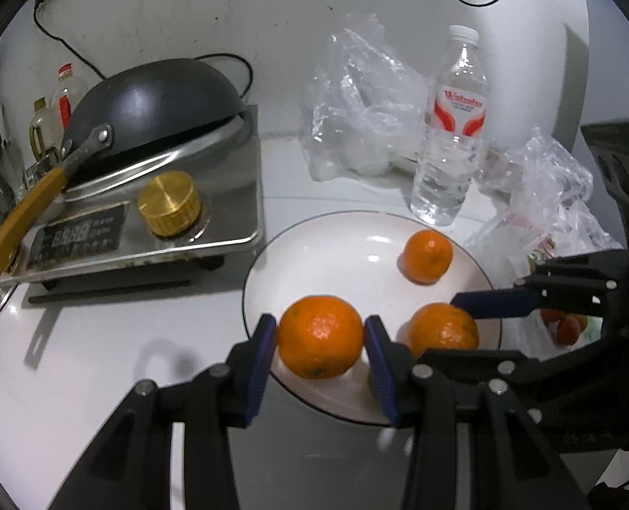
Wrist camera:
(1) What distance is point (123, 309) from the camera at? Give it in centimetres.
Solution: 17.6 cm
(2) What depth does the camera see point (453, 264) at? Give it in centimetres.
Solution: 19.4 cm
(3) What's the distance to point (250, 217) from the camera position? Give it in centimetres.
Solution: 15.7 cm
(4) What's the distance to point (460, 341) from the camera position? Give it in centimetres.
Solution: 11.5 cm
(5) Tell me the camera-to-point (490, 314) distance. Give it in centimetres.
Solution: 12.8 cm
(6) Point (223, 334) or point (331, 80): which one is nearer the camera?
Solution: point (223, 334)
